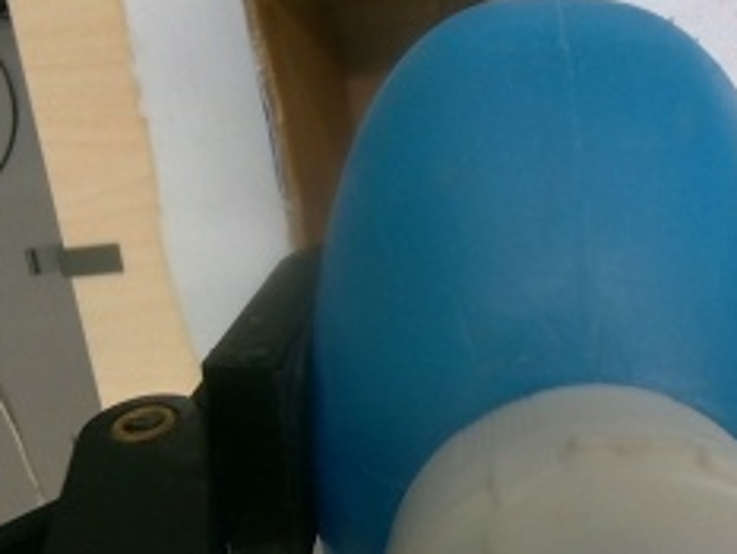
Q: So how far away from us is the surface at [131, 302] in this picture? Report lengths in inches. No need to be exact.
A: about 20 inches
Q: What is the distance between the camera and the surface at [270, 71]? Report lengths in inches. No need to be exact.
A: about 11 inches
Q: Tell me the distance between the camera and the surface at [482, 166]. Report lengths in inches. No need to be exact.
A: about 3 inches
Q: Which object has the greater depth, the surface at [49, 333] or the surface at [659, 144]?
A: the surface at [49, 333]
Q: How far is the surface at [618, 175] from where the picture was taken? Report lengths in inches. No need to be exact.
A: about 3 inches
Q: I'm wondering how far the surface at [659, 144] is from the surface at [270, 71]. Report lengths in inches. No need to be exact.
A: about 9 inches
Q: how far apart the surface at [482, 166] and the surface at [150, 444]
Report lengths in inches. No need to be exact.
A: about 2 inches
